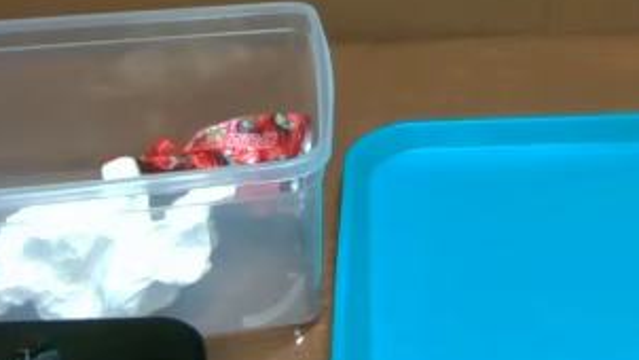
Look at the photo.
Question: Camera-to-point (364, 253) range? No need to be exact.
Answer: 37 centimetres

Question: Find the real distance, not the image one, between point (231, 178) and point (39, 94). No need to be exact.
Answer: 22 centimetres

Question: Under 20 centimetres from the camera, point (60, 174)?
Answer: no

Question: Distance of point (39, 94) from camera < 20 centimetres?
Answer: no

Question: Where along the depth axis is point (140, 337), counting from the camera? No need to be exact.
Answer: 29 centimetres

